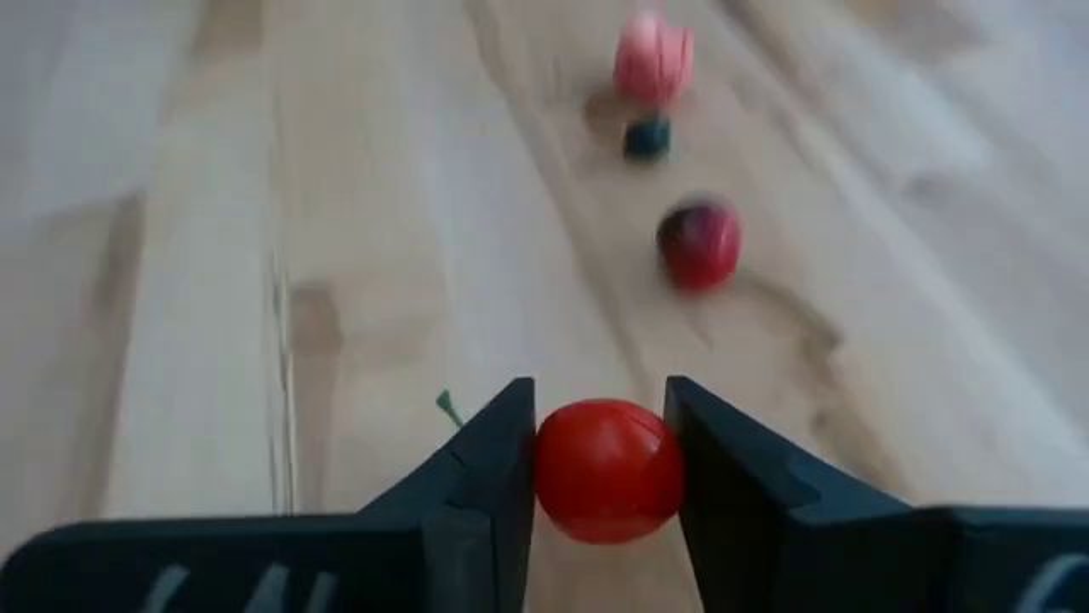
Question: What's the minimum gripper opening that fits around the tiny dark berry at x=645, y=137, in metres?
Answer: 0.014 metres.

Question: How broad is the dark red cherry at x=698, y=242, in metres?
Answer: 0.021 metres.

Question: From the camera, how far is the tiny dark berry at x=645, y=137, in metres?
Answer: 0.174 metres.

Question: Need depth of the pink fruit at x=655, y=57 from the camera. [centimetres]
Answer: 17.9 centimetres.

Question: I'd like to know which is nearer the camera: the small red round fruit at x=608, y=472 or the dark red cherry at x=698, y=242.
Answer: The small red round fruit.

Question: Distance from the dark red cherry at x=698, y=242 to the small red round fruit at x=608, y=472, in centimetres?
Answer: 7.6 centimetres.

